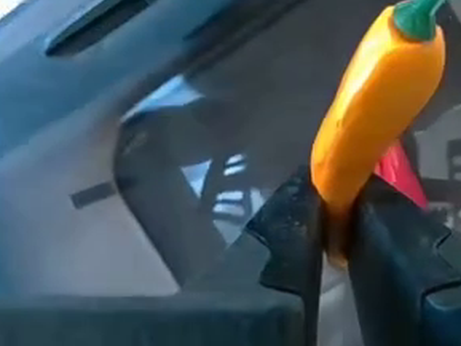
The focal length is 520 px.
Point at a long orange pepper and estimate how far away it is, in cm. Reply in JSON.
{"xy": [397, 64], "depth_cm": 7.4}
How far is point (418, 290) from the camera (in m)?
0.061
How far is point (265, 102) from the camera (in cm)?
16.5
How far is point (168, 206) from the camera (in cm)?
16.8
